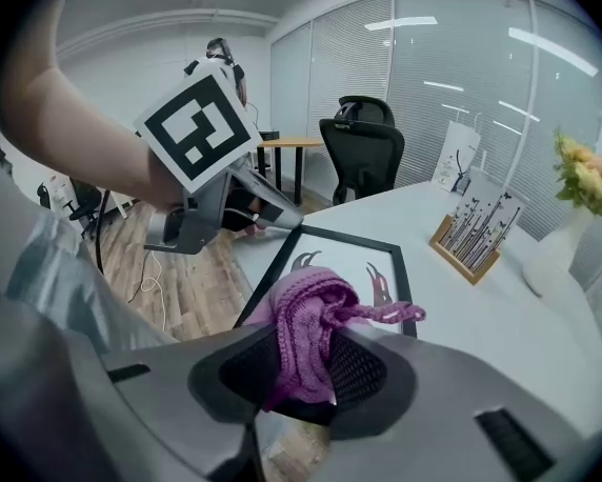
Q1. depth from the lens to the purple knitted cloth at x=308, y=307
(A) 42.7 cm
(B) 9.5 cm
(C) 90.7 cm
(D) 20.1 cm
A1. B

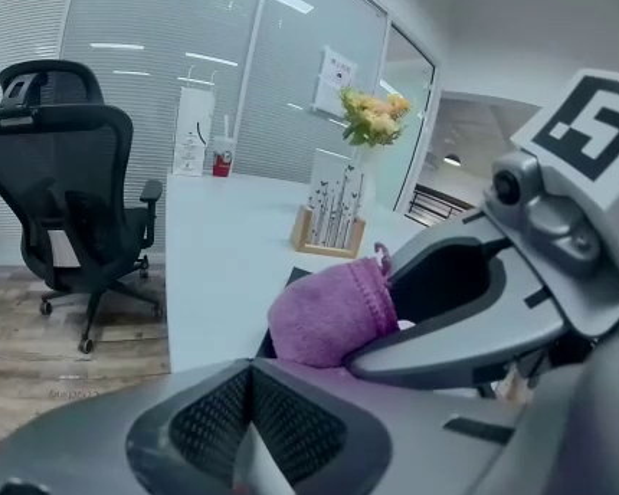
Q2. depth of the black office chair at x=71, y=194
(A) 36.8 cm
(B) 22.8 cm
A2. A

